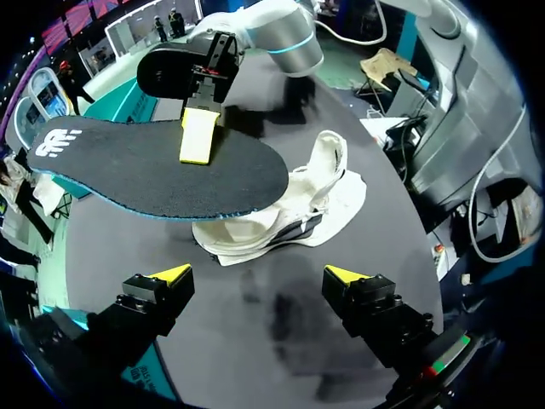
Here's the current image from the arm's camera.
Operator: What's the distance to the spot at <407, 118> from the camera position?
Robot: 78.1 cm, roughly.
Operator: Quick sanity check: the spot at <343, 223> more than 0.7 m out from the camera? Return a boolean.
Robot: False
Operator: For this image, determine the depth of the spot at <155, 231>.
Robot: Estimated at 31.0 cm.
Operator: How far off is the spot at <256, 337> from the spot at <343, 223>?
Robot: About 23.7 cm.
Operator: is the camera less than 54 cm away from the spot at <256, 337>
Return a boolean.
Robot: True
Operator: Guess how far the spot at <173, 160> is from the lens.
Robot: I'd estimate 11.0 cm.
